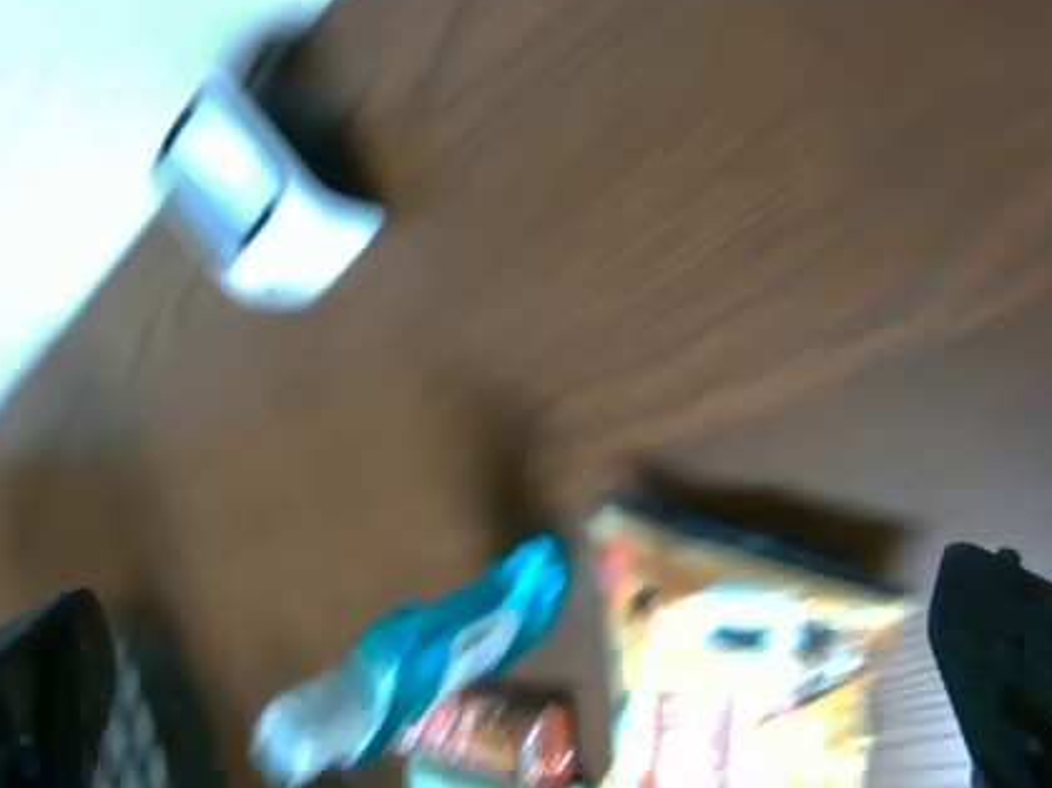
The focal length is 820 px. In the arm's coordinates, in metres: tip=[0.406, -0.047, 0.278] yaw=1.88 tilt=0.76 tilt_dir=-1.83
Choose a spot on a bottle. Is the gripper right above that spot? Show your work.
Bottle: pixel (443, 643)
Where the gripper would land: (957, 402)
Offset right in the picture ≈ -0.188 m
Offset up in the picture ≈ -0.117 m
Picture right, in the arm's axes = (cos(yaw), sin(yaw)) = (cos(1.88), sin(1.88)) = (-0.304, 0.953)
Picture up, in the arm's axes = (-sin(yaw), cos(yaw)) = (-0.953, -0.304)
Move = offset right * picture right + offset up * picture up = -0.188 * (-0.304, 0.953) + (-0.117) * (-0.953, -0.304) = (0.169, -0.144) m
New position = tip + move = (0.406, -0.047) + (0.169, -0.144) = (0.575, -0.191) m
Distance to move = sqrt(0.169^2 + (-0.144)^2) = 0.222 m
Lined up (within 0.02 m)? 0.222 >= 0.02, so no
